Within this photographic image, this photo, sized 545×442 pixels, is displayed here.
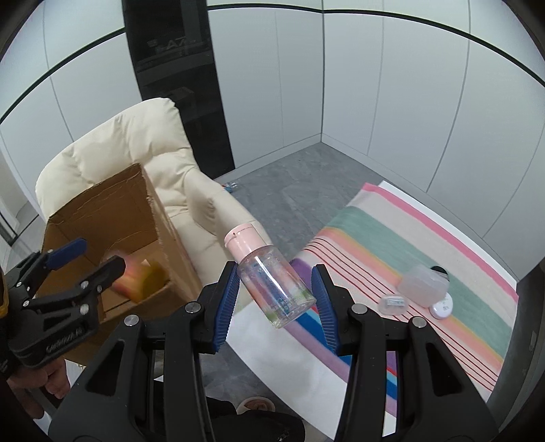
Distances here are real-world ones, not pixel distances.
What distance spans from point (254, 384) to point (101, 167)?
84.7 cm

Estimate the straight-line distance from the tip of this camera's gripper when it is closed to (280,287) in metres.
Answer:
0.025

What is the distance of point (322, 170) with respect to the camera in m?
1.315

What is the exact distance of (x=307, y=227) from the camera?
3.356 ft

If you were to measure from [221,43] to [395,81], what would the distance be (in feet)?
2.970

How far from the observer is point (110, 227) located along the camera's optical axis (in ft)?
1.265

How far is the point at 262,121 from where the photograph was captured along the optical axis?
3.804ft

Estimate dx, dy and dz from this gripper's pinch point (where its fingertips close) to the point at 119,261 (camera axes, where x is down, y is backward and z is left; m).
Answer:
(0.004, -0.012, 0.133)

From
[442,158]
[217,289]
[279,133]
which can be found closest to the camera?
[217,289]

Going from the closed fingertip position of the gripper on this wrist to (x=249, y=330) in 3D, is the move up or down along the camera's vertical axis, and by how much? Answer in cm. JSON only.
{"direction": "down", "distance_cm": 15.2}

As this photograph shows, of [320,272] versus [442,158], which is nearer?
[320,272]

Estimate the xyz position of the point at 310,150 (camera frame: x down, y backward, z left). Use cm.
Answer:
(-47.5, -148.9, -27.8)

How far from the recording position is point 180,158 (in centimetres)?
50.6

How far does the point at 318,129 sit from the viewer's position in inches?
58.32

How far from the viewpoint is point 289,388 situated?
23.2 cm

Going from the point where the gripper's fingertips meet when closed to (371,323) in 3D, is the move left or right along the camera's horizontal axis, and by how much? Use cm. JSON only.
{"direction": "right", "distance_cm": 3.5}

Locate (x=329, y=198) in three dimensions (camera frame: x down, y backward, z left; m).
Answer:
(-0.089, -1.145, -0.312)

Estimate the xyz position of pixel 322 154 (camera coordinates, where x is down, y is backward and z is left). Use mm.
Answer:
(-427, -1440, -355)

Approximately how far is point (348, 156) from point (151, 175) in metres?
1.304

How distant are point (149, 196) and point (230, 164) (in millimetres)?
984

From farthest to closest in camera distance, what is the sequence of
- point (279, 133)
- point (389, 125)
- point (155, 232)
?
point (279, 133) → point (389, 125) → point (155, 232)

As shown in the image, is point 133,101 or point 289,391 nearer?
point 289,391

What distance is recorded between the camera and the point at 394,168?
1.134 m

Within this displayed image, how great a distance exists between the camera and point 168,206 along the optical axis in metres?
0.554

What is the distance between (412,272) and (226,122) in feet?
3.499

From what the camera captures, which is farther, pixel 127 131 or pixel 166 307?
pixel 127 131

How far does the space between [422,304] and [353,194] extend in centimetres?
93.8
